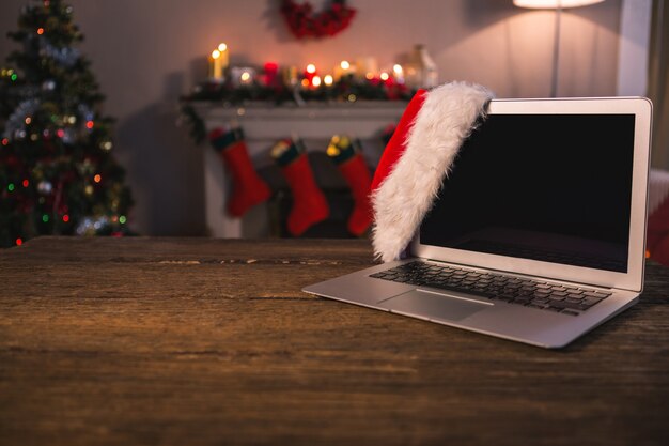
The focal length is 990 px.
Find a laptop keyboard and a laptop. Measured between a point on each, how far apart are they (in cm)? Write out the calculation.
Laptop keyboard: pixel (496, 287), depth ≈ 106.6 cm
Laptop: pixel (527, 226), depth ≈ 111.0 cm
Difference in the image plane ≈ 7.8 cm
Depth difference = 111.0 − 106.6 = 4.4 cm
Total distance = √(difference in the image plane² + depth difference²) = √(7.8² + 4.4²) = 9.0 cm
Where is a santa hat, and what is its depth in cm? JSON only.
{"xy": [420, 159], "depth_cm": 113.7}
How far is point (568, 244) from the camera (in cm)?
108.4
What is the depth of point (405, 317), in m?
1.021
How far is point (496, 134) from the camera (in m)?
1.128
